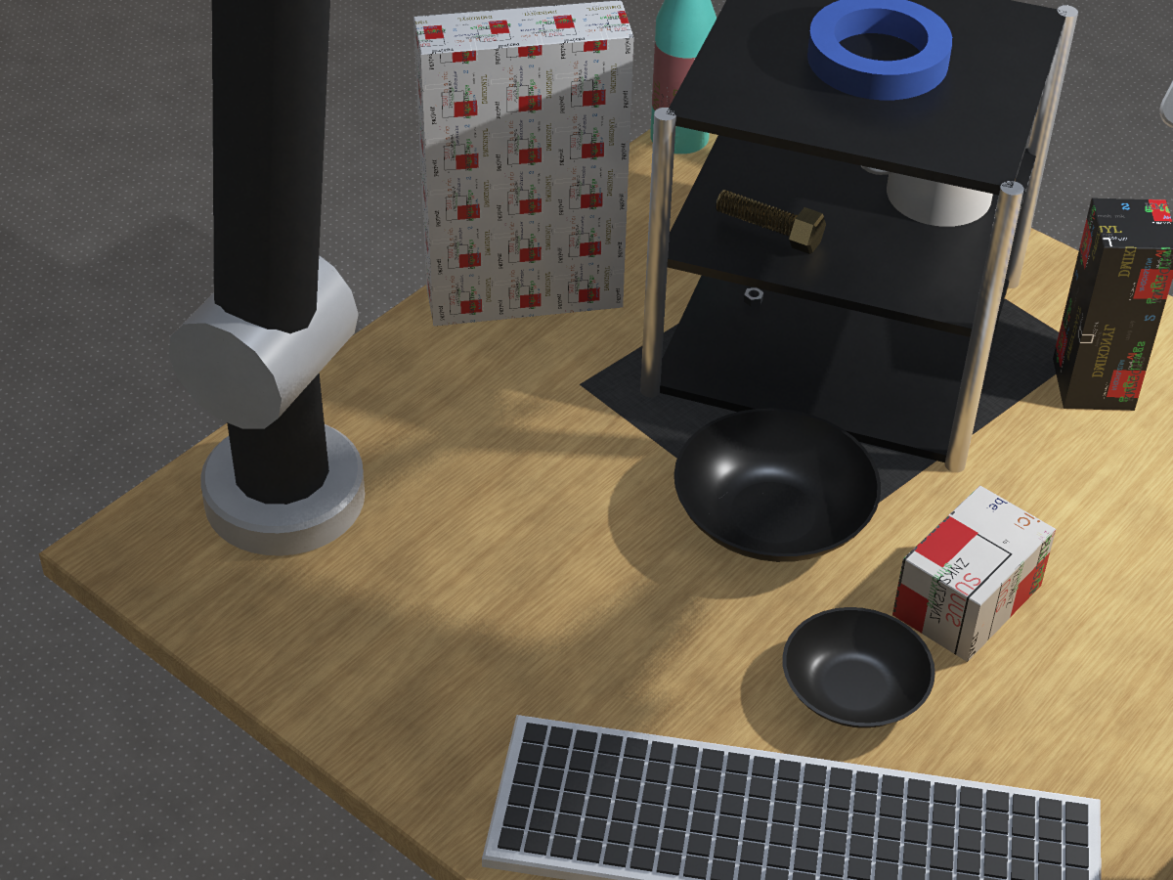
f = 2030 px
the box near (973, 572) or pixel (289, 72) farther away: The box near (973, 572)
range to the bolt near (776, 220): 170 cm
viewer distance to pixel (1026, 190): 184 cm
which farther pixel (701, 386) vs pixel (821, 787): Pixel (701, 386)
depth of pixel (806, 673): 157 cm
